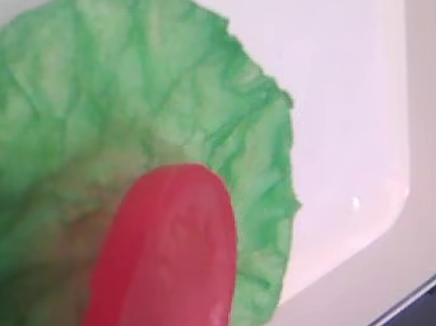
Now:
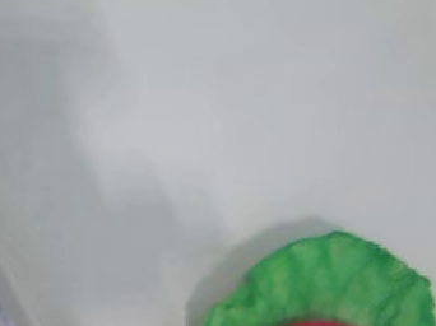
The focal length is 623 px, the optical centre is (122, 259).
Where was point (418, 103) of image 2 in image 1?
out of view
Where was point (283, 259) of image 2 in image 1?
[63, 22]
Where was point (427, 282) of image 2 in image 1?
[289, 101]
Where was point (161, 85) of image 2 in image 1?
out of view
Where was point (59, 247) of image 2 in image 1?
out of view
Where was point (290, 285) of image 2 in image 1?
[73, 77]
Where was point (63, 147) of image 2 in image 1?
out of view
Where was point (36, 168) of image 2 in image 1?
out of view
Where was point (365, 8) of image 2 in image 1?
out of view
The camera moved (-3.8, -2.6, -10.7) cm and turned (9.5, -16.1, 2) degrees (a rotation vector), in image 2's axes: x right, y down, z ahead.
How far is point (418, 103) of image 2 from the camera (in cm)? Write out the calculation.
In image 1: out of view, so can't triangulate
Estimated depth ~ 26.6 cm
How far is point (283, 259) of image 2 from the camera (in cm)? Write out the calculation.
In image 1: (63, 22)
Lens distortion: small
Without the rotation = (63, 22) rotated by (-9.5, 16.1, -2) degrees = (232, 132)
Disparity in y = 132 - 259 = -127 px
Pixels from centre = 132 - 259 = -127 px
Depth = (focal length * move down - pixels from centre * move ahead) / disparity = (623 * (-2.6) - (-127) * (-10.7)) / (-127) = (-1619.8 - 1358.9) / (-127) = -2978.7 / (-127) = 23.5 cm
